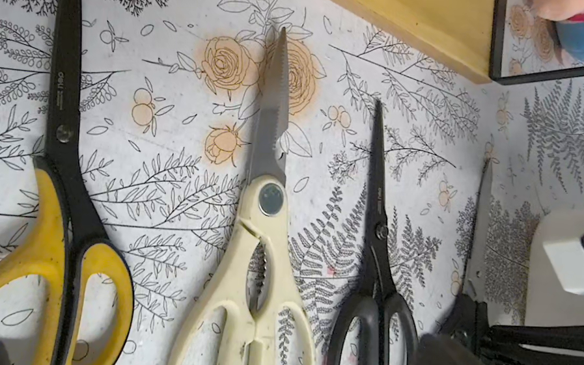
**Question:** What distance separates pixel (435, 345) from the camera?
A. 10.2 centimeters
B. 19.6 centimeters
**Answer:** A.

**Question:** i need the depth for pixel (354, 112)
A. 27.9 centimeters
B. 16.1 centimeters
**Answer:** A.

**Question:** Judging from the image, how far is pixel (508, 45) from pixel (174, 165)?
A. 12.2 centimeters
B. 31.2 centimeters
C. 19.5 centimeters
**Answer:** B.

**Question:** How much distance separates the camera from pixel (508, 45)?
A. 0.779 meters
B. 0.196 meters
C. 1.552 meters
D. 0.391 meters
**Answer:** D.

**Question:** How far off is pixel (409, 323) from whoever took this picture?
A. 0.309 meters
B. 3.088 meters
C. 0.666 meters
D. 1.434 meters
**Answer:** A.

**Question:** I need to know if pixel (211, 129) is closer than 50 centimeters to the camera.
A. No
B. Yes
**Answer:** B.

